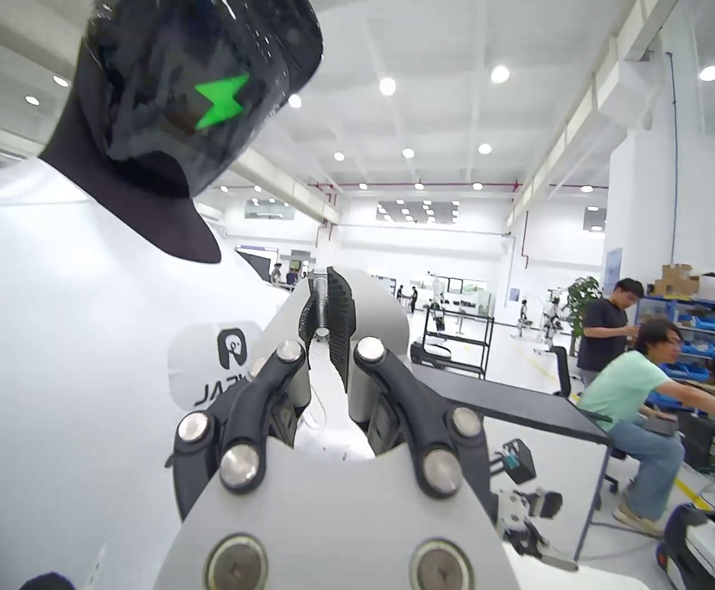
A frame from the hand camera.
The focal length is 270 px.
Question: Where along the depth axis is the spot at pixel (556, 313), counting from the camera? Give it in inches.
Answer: The depth is 179 in.

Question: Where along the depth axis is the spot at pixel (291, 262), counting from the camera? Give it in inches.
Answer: The depth is 258 in.

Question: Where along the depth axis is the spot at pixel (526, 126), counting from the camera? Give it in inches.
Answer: The depth is 177 in.

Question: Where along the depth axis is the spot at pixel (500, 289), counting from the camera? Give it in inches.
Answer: The depth is 249 in.

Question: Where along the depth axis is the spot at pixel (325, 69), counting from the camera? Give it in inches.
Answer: The depth is 163 in.

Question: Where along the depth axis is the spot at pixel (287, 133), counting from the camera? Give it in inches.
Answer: The depth is 232 in.

